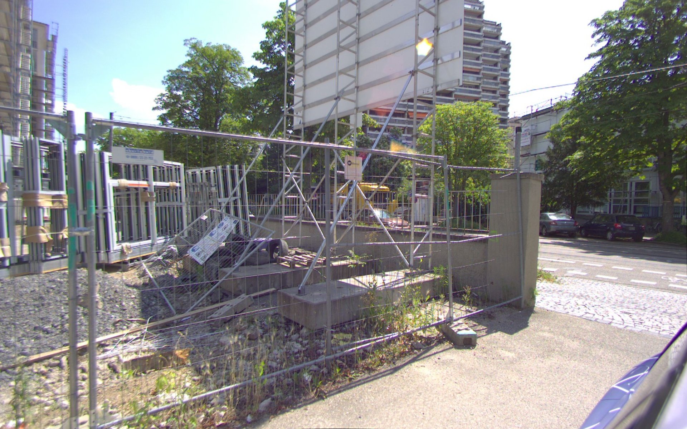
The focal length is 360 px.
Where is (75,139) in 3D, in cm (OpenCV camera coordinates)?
(-154, -40, 208)

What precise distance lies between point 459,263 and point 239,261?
154 inches

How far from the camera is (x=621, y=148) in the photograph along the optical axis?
21.5m

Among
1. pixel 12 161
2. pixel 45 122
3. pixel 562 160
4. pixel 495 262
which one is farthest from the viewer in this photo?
pixel 45 122

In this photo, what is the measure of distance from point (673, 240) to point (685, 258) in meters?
8.55

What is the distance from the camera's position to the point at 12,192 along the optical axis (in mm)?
5957

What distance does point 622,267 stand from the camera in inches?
401

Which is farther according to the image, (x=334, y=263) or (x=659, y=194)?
(x=659, y=194)

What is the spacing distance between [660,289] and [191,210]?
1243cm

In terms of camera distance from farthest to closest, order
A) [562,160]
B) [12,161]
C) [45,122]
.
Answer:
[45,122], [562,160], [12,161]

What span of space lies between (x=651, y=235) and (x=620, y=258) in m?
15.5

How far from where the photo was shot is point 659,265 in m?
10.5

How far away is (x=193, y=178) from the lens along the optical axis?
38.9ft

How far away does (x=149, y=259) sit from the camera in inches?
303

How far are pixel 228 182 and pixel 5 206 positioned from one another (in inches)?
190

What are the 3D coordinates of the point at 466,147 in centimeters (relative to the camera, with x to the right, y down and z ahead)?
(1002, -477, 2802)

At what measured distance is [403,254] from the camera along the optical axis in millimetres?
5861

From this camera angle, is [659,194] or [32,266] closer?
[32,266]

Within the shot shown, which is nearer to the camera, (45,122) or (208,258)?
(208,258)

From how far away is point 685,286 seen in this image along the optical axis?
801 centimetres

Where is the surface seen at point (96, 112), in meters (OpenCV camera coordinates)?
(-1.39, -0.54, 2.04)

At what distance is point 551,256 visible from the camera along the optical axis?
12.2 m

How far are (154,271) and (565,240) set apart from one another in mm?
18954
